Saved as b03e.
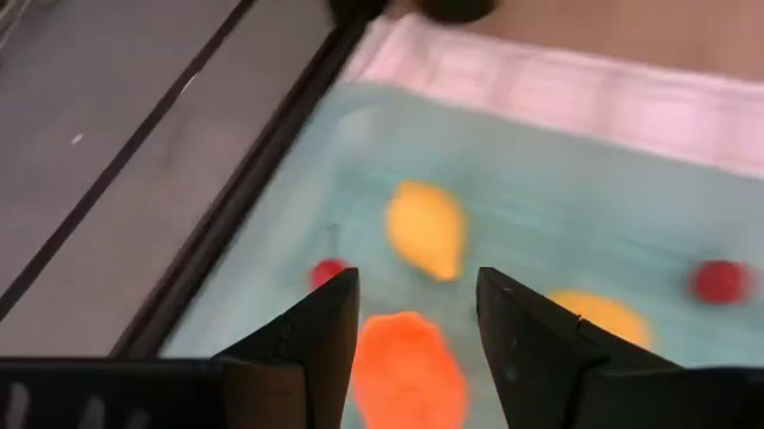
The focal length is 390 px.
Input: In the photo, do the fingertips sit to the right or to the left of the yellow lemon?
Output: left
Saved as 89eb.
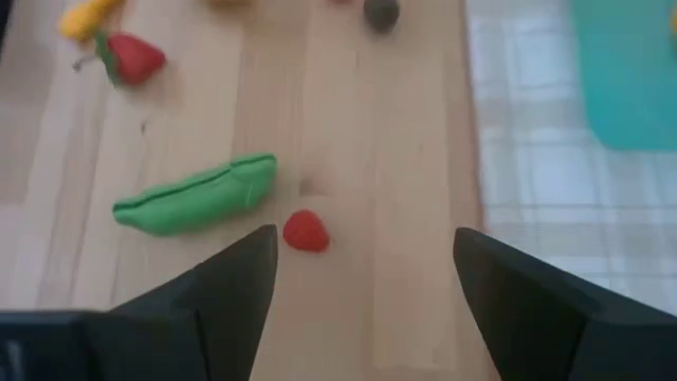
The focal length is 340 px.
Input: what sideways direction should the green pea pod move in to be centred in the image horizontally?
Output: right
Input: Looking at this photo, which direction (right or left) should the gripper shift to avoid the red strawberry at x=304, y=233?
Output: right
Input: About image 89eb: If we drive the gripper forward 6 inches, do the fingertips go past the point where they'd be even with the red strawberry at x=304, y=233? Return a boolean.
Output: True
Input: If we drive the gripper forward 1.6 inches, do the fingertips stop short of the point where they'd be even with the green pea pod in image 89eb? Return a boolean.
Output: True
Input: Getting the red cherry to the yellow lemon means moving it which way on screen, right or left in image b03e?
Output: left
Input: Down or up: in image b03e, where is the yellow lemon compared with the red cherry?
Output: up
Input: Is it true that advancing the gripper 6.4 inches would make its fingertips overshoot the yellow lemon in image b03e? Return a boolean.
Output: True
